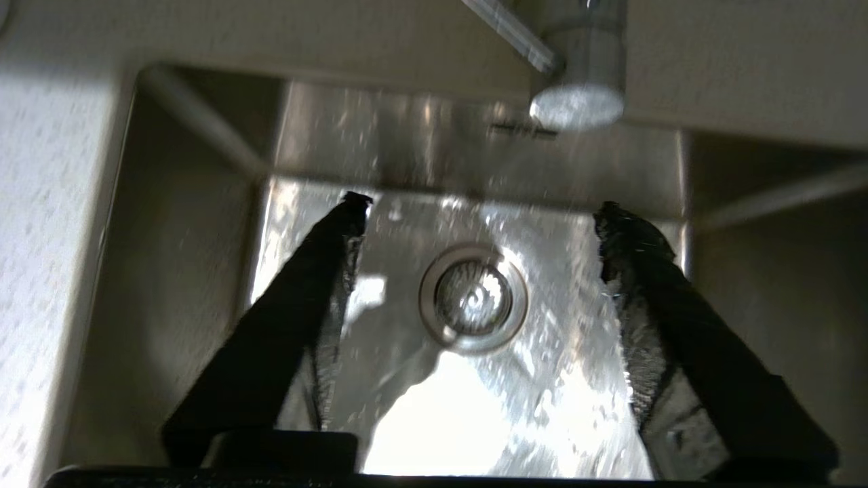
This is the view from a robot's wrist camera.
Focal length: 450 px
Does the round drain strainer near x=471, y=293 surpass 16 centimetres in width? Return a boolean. False
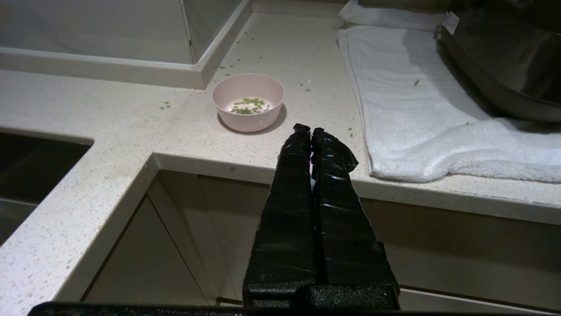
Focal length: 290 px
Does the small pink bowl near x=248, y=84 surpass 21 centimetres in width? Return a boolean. False
